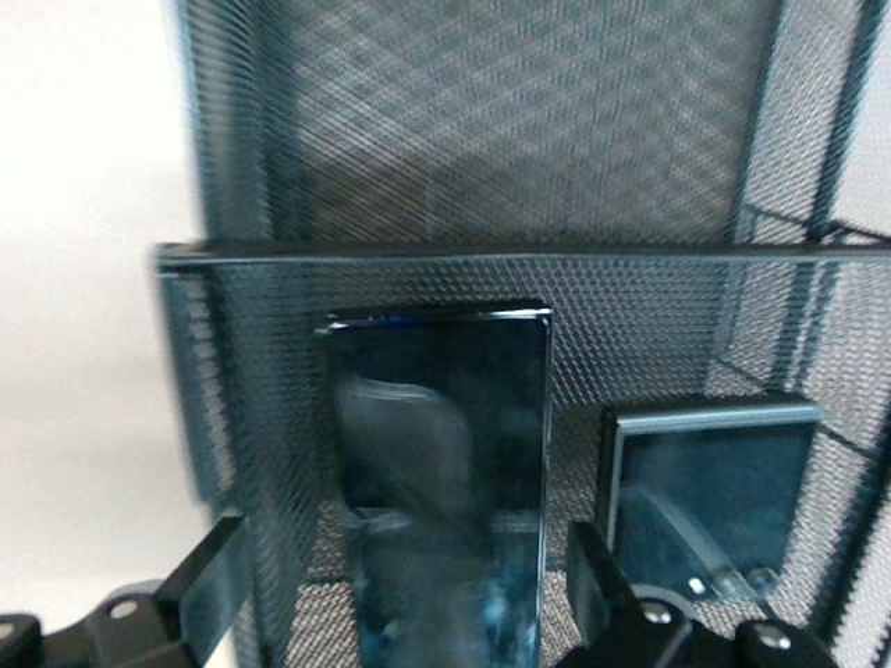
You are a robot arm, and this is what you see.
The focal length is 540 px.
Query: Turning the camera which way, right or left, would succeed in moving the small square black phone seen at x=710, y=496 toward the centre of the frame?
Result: Right
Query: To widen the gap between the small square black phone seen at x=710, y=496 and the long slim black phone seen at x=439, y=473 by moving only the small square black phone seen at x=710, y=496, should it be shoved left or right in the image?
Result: Right
